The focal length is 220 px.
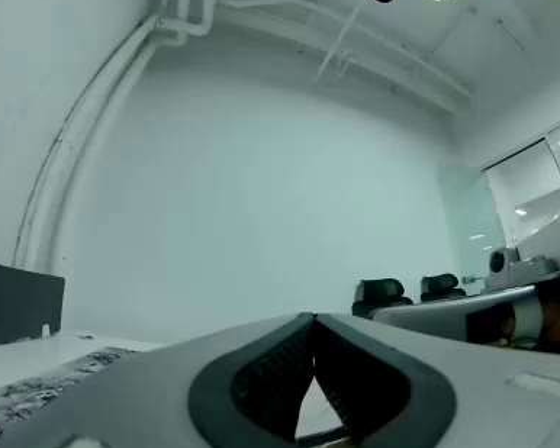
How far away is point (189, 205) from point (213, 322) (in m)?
0.688

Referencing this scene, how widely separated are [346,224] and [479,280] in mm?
1710

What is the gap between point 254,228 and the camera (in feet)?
4.488

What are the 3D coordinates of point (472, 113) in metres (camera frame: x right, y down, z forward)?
(2.780, -1.606, 2.240)

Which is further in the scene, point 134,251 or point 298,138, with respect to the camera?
point 298,138

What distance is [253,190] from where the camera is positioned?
4.712 feet

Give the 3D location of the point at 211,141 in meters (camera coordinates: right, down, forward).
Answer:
(-0.489, -0.568, 1.447)

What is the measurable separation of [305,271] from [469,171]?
2627 millimetres

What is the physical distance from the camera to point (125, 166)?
48.28 inches

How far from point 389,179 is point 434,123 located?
1.747 m

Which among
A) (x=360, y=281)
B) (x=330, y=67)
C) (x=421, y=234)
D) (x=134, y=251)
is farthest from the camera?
(x=330, y=67)

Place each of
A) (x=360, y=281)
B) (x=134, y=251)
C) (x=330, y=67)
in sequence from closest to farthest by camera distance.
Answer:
(x=134, y=251) → (x=360, y=281) → (x=330, y=67)

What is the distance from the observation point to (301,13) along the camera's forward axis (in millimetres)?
1694

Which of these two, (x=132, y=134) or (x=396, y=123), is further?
(x=396, y=123)

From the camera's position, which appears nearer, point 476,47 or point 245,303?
point 245,303

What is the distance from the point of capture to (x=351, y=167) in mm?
1760

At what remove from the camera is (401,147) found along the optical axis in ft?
6.800

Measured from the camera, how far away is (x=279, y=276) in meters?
1.329

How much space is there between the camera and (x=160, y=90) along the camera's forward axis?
1.435m

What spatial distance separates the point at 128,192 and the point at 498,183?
3.990 meters

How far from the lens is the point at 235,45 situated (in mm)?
1808

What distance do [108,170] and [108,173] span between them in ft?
0.069

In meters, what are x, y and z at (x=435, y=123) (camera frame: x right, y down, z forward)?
(2.292, -1.486, 2.558)
